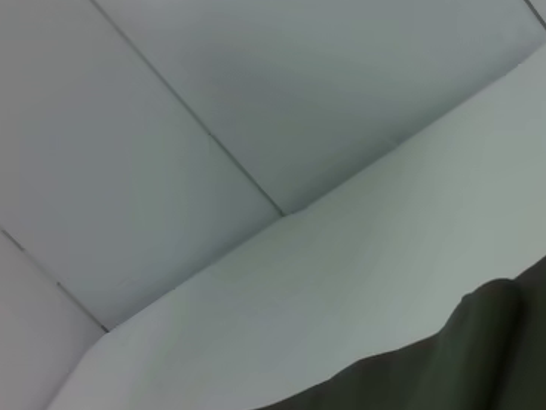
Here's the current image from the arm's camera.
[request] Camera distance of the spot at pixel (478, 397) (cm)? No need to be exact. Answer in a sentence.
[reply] The estimated depth of the spot at pixel (478, 397) from the camera is 51 cm.
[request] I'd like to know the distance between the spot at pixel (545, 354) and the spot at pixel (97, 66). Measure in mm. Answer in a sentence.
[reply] Going straight from the spot at pixel (545, 354) to the spot at pixel (97, 66) covers 737 mm.
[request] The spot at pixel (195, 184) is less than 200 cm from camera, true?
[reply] yes
